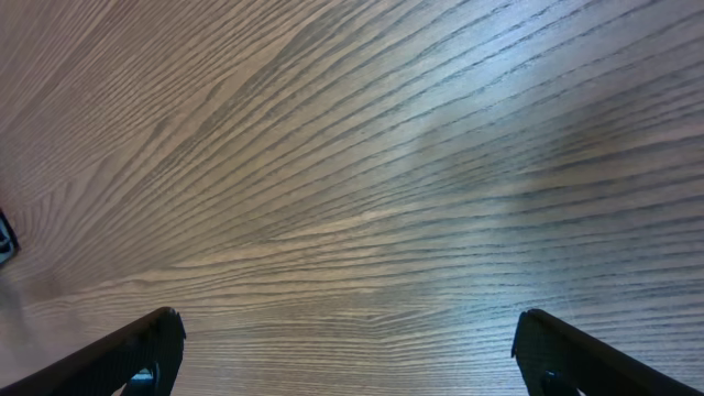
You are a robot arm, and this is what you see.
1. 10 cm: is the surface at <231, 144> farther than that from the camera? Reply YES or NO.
YES
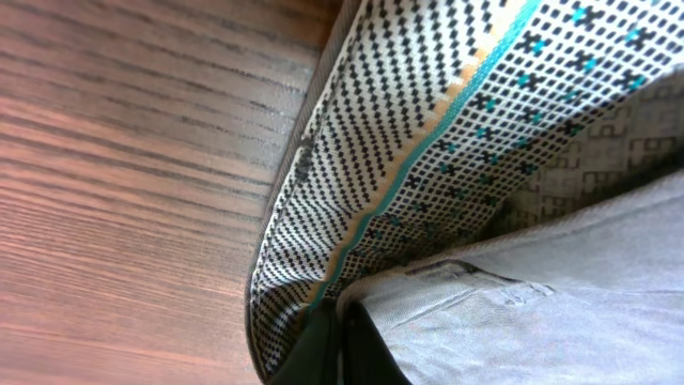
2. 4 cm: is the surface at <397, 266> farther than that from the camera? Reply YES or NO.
YES
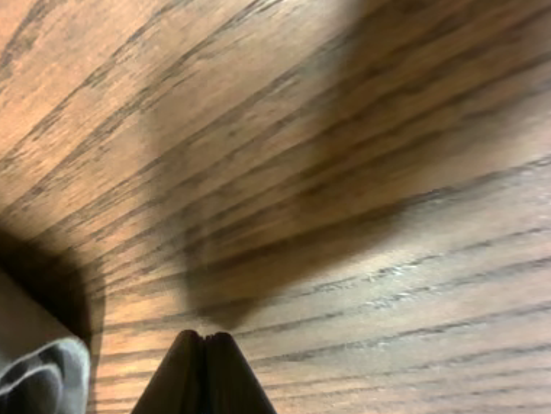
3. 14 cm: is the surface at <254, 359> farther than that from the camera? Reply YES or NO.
NO
